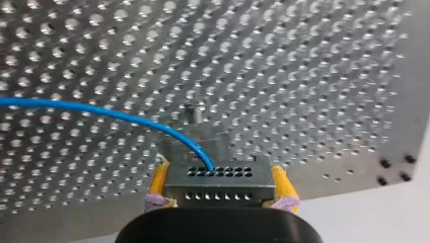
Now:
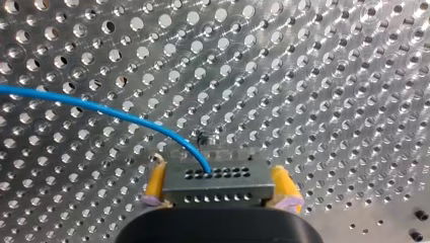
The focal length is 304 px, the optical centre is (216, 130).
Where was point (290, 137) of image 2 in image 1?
[265, 104]
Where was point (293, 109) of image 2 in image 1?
[266, 81]
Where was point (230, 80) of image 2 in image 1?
[208, 59]
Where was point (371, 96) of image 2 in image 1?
[334, 65]
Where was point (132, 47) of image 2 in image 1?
[120, 35]
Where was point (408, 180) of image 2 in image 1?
[371, 135]
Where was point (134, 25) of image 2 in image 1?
[120, 17]
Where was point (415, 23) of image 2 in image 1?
out of view
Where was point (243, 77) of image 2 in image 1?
[220, 55]
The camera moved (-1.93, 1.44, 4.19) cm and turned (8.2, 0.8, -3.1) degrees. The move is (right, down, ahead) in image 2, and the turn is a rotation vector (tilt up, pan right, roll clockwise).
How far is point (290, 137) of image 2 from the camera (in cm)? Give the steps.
In image 1: (265, 104)
Lens distortion: small
With the camera's turn undone = (265, 104) rotated by (-8.2, -0.8, 3.1) degrees = (261, 150)
Shift in x = 261 - 290 = -29 px
Pixels from centre = 261 - 216 = 45 px
Depth = (focal length × move right - pixels from centre × move ahead) / shift = (304 × (-1.93) - 45 × 4.19) / (-29) = (-586.72 - 188.55) / (-29) = -775.27 / (-29) = 26.7 cm
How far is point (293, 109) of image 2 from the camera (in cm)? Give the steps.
In image 1: (266, 81)
Lens distortion: small
With the camera's turn undone = (266, 81) rotated by (-8.2, -0.8, 3.1) degrees = (262, 128)
Shift in x = 262 - 293 = -31 px
Pixels from centre = 262 - 216 = 46 px
Depth = (focal length × move right - pixels from centre × move ahead) / shift = (304 × (-1.93) - 46 × 4.19) / (-31) = (-586.72 - 192.74) / (-31) = -779.46 / (-31) = 25.1 cm
